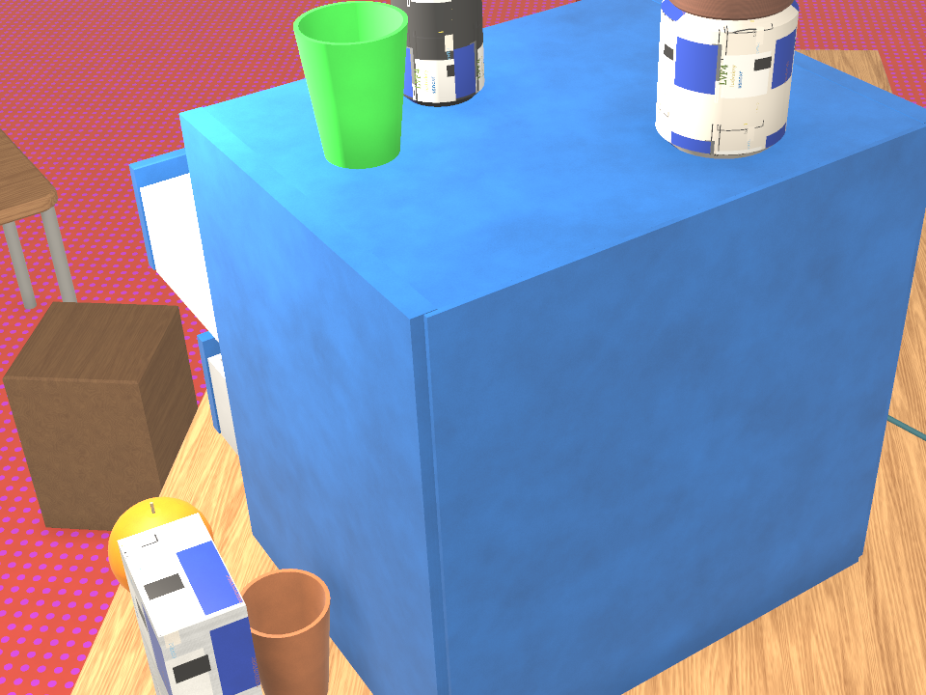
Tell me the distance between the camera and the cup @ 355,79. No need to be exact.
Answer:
Its depth is about 31 inches.
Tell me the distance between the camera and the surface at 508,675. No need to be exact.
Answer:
Its depth is about 35 inches.
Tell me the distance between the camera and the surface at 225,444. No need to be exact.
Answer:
Its depth is about 49 inches.
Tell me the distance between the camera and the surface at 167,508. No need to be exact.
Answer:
Its depth is about 41 inches.
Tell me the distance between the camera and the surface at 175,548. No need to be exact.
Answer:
Its depth is about 35 inches.
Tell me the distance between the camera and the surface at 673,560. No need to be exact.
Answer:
Its depth is about 37 inches.
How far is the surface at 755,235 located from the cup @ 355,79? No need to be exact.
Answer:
They're about 10 inches apart.
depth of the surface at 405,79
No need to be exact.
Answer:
About 35 inches from the camera.
